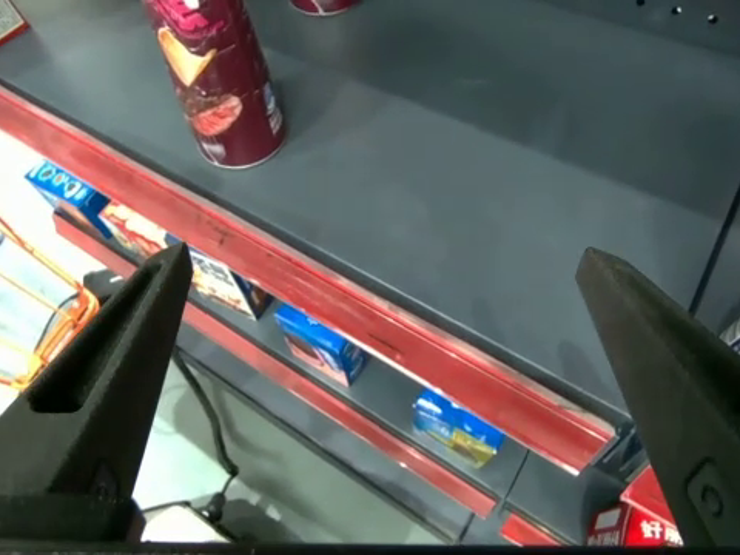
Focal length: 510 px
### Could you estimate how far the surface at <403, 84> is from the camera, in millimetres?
383 mm, roughly.

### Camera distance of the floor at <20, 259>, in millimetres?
1532 mm or so.

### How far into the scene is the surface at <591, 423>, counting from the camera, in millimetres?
260 mm, roughly.

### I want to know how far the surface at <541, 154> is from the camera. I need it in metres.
Roughly 0.343 m.

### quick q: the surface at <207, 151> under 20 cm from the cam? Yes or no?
No

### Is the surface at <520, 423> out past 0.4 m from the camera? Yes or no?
No

